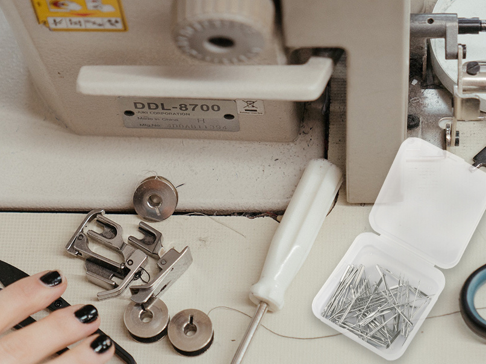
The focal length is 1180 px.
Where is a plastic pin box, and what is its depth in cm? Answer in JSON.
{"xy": [415, 231], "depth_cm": 55.3}
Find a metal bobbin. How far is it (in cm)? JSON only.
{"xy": [190, 332], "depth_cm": 53.9}
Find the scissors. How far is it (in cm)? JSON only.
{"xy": [57, 304], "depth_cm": 54.8}
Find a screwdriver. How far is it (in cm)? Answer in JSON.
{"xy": [286, 254], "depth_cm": 54.2}
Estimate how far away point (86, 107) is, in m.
0.572
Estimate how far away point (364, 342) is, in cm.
53.2
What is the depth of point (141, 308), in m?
0.544
